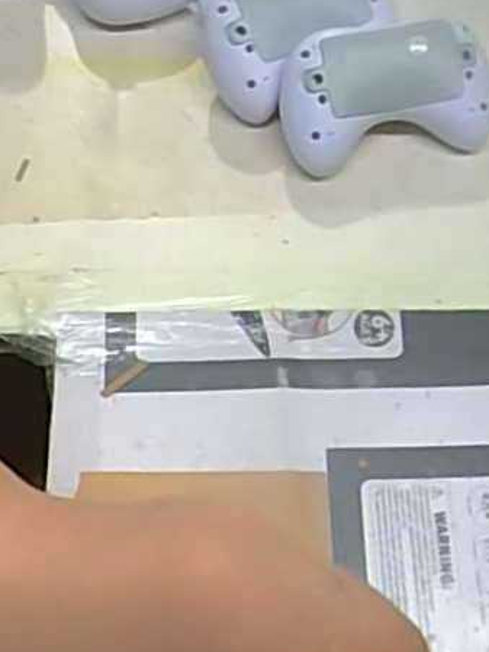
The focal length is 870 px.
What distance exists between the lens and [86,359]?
41.8 cm

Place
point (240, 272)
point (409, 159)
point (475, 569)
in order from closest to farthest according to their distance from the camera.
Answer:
point (475, 569) < point (240, 272) < point (409, 159)

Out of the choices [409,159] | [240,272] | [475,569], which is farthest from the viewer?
[409,159]

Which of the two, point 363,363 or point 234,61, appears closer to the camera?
point 363,363

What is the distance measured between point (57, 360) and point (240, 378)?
89mm

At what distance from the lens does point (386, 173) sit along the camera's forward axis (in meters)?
0.47

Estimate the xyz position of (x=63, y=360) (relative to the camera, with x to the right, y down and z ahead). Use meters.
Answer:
(-0.088, 0.017, 0.419)

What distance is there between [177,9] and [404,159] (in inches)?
6.52

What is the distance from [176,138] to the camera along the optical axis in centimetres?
47.7

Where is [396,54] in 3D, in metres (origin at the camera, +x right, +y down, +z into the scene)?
(0.080, -0.142, 0.449)

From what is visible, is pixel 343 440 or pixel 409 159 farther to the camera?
pixel 409 159

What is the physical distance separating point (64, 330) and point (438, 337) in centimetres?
18.3

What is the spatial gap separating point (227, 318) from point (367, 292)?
0.236 feet

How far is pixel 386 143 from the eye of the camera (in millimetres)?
485

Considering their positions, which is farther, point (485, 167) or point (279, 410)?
point (485, 167)

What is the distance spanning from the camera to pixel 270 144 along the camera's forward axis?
1.576 ft

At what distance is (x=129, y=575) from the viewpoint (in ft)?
0.55

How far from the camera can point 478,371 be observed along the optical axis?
1.380 feet

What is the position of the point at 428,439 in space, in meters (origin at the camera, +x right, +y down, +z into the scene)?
(0.086, 0.053, 0.409)

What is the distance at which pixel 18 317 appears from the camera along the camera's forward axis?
1.384 feet

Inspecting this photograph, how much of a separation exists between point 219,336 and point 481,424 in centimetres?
13.0

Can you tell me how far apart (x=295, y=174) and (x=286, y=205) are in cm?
2.2

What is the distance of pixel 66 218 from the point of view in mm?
448
